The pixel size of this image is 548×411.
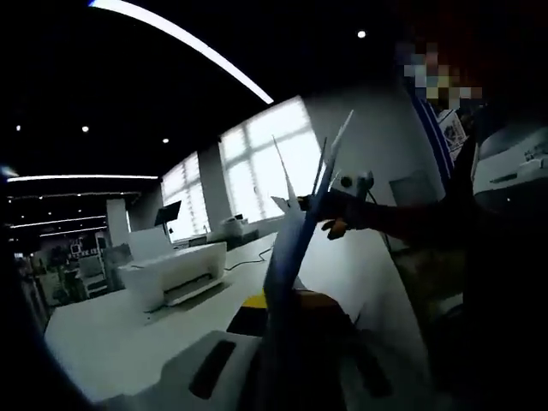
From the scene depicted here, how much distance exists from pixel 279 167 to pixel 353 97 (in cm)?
158.5

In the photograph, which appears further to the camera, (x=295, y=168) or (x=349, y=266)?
(x=295, y=168)

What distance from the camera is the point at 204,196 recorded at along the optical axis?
3.328 metres

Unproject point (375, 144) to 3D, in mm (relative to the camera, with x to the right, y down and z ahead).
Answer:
(1196, -824, 2124)

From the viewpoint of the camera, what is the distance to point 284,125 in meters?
2.666

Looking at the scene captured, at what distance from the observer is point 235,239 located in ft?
8.271

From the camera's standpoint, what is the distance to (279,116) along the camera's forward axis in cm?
269.8

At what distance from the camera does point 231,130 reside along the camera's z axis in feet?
10.121

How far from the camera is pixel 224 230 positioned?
2546 mm

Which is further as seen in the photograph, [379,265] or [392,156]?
[392,156]

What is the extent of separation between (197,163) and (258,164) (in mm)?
1541

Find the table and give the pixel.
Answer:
(103, 334)

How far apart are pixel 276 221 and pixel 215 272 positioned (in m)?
2.086

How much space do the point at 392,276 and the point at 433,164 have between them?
2379mm

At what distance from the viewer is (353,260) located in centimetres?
52.8

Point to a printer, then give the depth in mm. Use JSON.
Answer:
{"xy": [171, 272], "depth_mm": 464}

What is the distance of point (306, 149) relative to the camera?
100.31 inches

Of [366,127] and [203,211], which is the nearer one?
[366,127]

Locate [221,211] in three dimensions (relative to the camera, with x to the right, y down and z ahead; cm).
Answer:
(-119.6, 10.2, 315.4)
